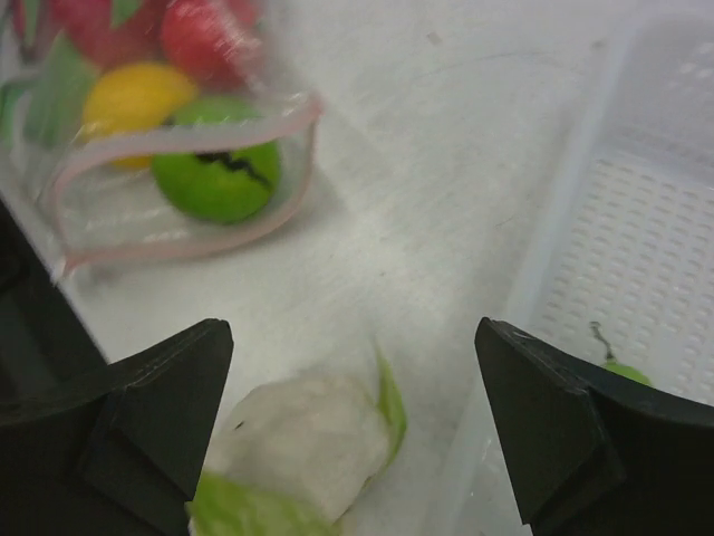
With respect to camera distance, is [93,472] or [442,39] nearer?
[93,472]

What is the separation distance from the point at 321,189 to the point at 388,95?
0.091 metres

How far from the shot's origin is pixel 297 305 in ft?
1.030

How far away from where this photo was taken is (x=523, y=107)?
332mm

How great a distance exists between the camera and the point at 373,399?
0.977 feet

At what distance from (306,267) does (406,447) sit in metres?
0.141

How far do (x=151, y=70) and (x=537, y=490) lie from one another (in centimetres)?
31.2

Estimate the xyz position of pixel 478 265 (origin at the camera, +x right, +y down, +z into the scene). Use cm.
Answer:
(8.8, -0.1, 31.2)

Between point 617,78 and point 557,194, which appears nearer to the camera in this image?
point 617,78

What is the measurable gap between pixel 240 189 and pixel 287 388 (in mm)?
130

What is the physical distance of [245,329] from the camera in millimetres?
313

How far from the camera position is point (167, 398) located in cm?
10.1

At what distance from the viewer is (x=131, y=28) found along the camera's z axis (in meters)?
0.283

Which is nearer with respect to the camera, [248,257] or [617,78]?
[617,78]

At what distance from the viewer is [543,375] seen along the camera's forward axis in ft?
0.309

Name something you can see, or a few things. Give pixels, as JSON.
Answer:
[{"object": "cauliflower", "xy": [302, 448]}]

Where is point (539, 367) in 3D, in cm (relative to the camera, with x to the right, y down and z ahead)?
(4.1, 2.2, 9.7)

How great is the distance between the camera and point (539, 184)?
0.321 metres
